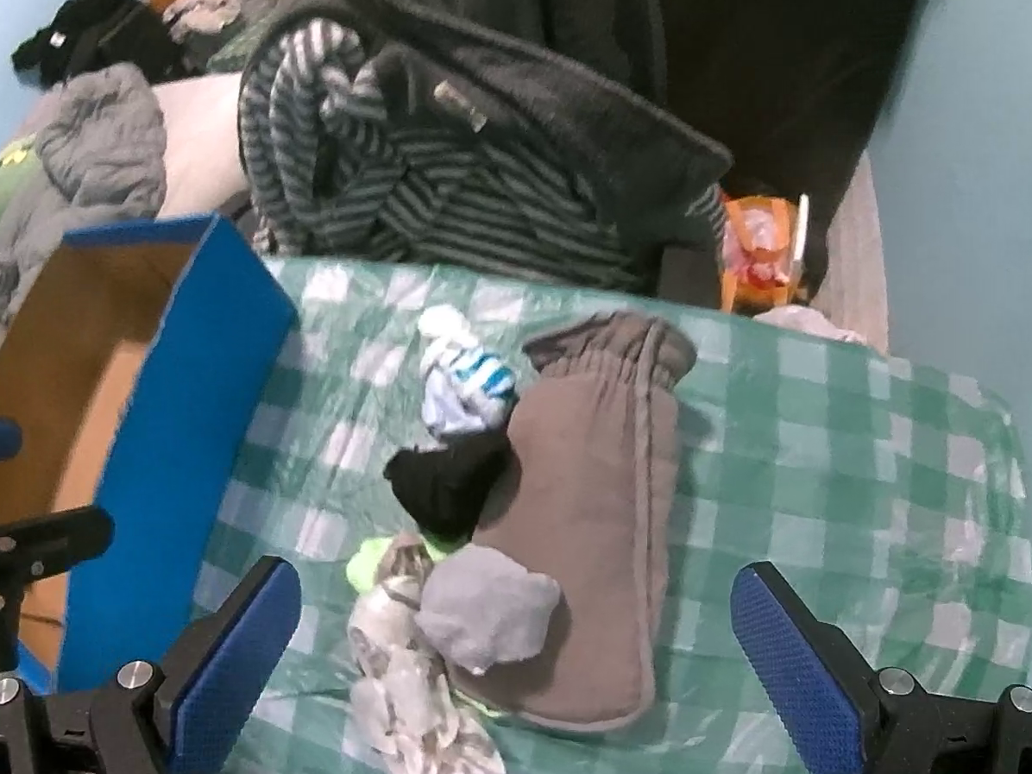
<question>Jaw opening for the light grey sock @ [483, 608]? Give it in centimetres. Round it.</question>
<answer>I'd put it at 6 centimetres.</answer>
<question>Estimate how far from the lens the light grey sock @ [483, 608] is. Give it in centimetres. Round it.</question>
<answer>I'd say 21 centimetres.</answer>
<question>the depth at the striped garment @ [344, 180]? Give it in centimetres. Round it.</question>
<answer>Roughly 54 centimetres.</answer>
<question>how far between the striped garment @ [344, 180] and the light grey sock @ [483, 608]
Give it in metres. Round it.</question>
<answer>About 0.52 metres, straight-line.</answer>
